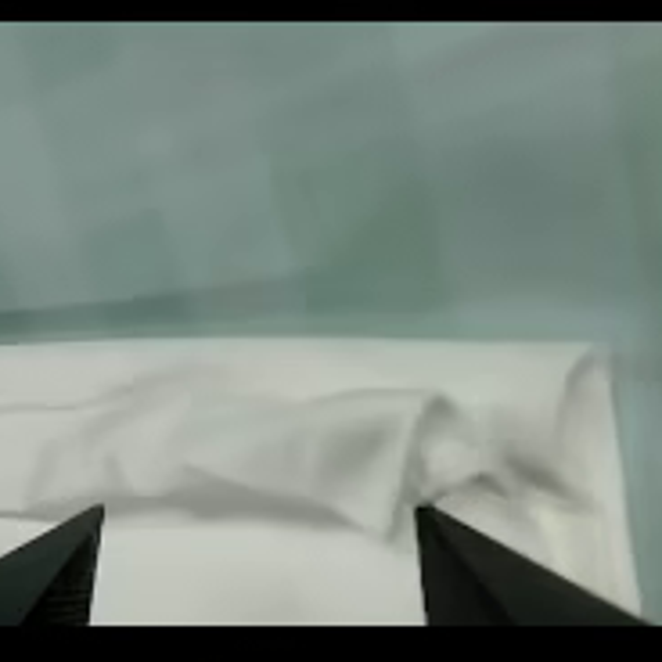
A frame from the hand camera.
In camera coordinates, point (455,537) has a depth of 18 cm.
As far as I can tell, point (30,458) is 31 cm from the camera.
Of point (505,552) and point (37,473), the camera is closer to point (505,552).
Measured point to point, point (88,462) and point (37,473) are 4 cm apart.
The depth of point (113,509) is 29 cm.
The depth of point (88,462) is 29 cm.
The vector from point (30,458) to point (455,537) has a length of 20 cm.
